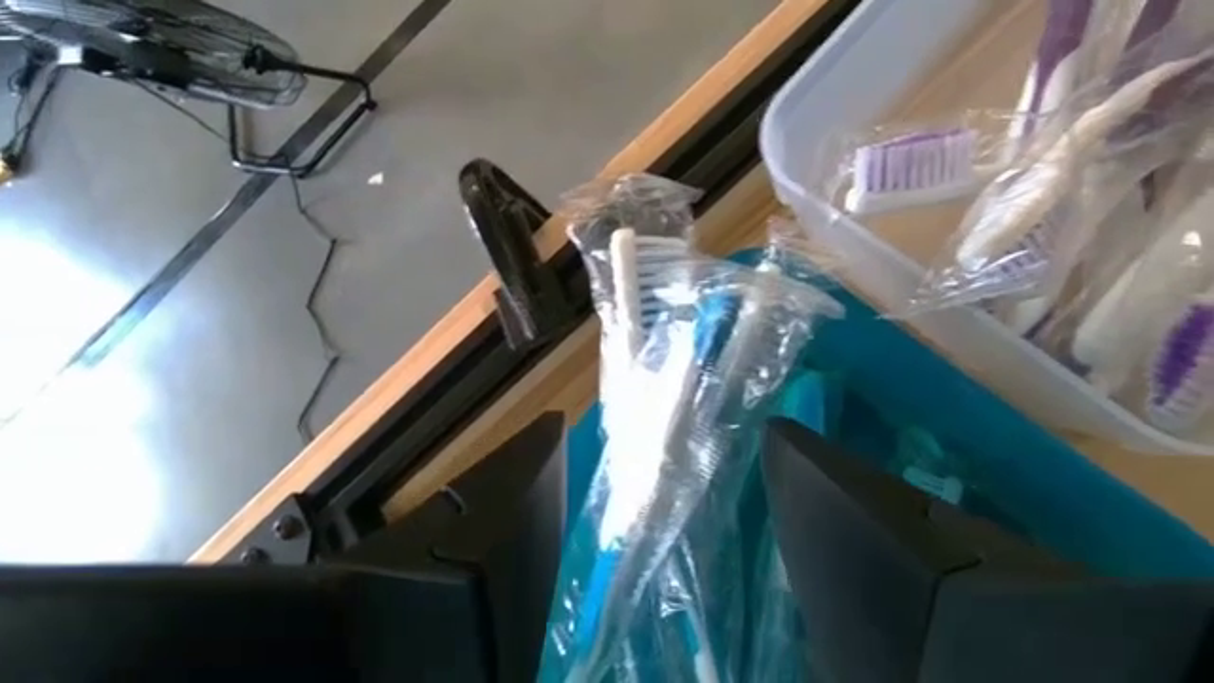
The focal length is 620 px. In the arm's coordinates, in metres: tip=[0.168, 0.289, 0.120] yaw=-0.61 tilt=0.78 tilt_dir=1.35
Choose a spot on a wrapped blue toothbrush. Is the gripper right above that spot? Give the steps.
Wrapped blue toothbrush: pixel (655, 408)
Spot straight below the gripper: (702, 475)
Offset right in the image: about -0.006 m
Offset up in the image: about 0.013 m
Image right, in the arm's axes = (cos(yaw), sin(yaw)) = (cos(-0.61), sin(-0.61)) = (0.820, -0.573)
Image up, in the arm's axes = (-sin(yaw), cos(yaw)) = (0.573, 0.820)
Move = offset right * image right + offset up * image up = -0.006 * (0.820, -0.573) + 0.013 * (0.573, 0.820) = (0.003, 0.014) m
Goal = tip + move = (0.168, 0.289) + (0.003, 0.014) = (0.171, 0.303) m
Distance to move = sqrt(0.003^2 + 0.014^2) = 0.014 m
Lined up (within 0.02 m)? 0.014 < 0.02, so yes
